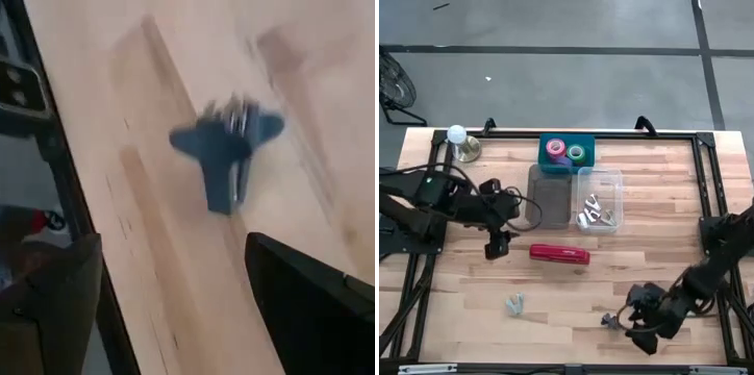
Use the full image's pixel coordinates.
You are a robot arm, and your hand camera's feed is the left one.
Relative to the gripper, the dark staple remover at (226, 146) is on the right.
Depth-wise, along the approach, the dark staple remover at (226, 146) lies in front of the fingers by 3.9 cm.
